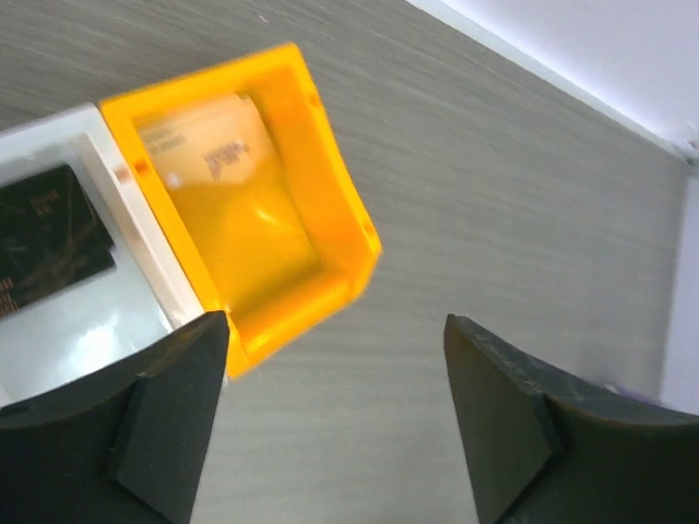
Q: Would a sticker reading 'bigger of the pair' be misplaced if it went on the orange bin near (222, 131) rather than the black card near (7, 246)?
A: no
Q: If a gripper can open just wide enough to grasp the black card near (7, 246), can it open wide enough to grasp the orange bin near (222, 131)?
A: no
